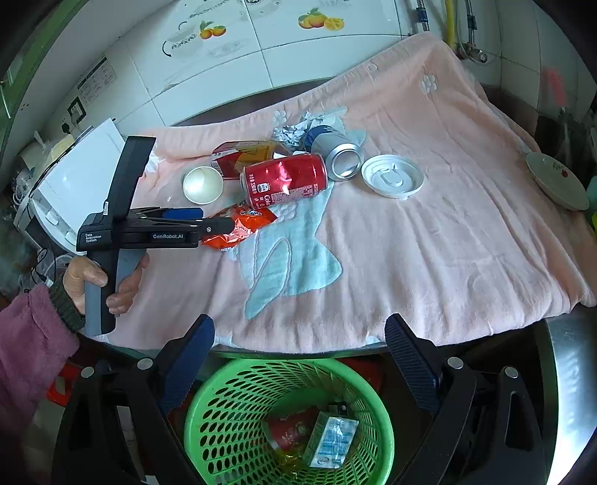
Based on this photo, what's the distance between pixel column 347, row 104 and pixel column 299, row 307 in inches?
17.1in
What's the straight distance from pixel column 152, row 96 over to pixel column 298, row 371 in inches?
28.8in
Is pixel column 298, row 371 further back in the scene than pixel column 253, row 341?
yes
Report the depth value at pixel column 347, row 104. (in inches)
16.2in
